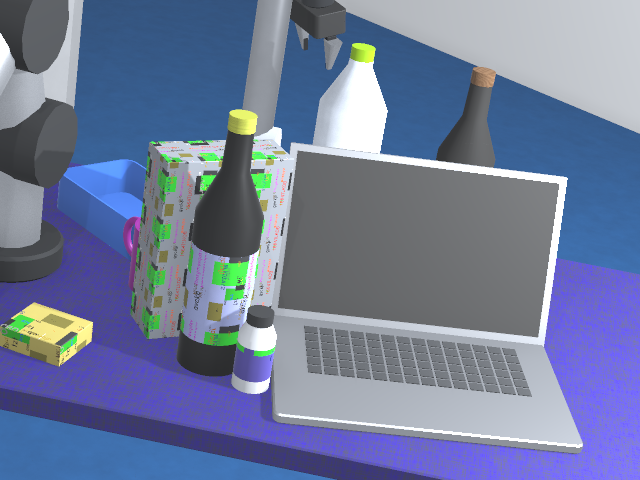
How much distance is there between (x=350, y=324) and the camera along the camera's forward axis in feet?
5.611

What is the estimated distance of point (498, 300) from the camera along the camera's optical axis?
172.8cm

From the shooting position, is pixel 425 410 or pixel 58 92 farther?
pixel 58 92

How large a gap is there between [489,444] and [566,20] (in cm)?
401.9

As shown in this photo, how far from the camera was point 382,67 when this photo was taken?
545.0 cm

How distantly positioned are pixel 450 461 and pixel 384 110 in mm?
495

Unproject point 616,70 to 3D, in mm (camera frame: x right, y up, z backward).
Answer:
(1110, 635, -5207)

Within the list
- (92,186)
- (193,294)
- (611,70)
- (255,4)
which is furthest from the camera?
(255,4)

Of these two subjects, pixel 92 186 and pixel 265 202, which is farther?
pixel 92 186

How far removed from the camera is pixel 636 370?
1.743 m

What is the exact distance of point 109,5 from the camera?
564.9 centimetres

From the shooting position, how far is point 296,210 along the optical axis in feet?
5.555

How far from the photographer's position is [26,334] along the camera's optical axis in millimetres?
1538

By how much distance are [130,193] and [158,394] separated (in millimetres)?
539

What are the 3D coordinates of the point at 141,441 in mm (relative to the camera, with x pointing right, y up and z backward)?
(-361, -408, -2815)

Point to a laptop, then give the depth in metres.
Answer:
(418,300), 1.718 metres

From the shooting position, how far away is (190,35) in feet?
17.855

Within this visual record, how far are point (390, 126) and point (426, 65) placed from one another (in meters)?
0.826
